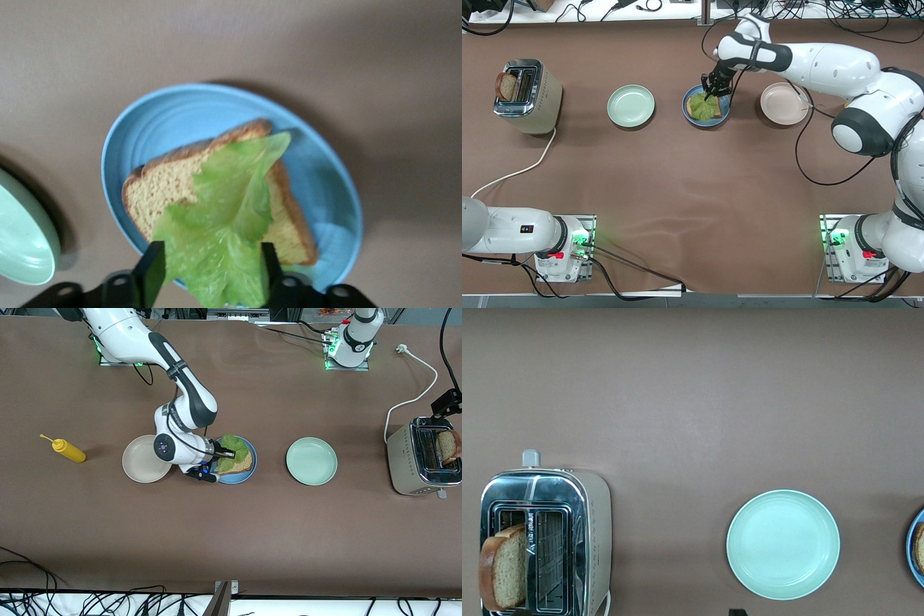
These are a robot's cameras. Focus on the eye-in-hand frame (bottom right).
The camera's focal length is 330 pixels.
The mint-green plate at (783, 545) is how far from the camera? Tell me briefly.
The distance from the camera to the mint-green plate at (783, 545) is 60.2cm.
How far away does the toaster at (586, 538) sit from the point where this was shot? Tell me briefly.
The depth of the toaster at (586, 538) is 45.0cm.
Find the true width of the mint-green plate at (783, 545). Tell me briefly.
The width of the mint-green plate at (783, 545) is 20.0cm.
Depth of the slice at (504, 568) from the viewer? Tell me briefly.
The slice at (504, 568) has a depth from the camera of 42.9cm.
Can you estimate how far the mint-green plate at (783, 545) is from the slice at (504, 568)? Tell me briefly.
As the crow flies, the slice at (504, 568) to the mint-green plate at (783, 545) is 46.4cm.
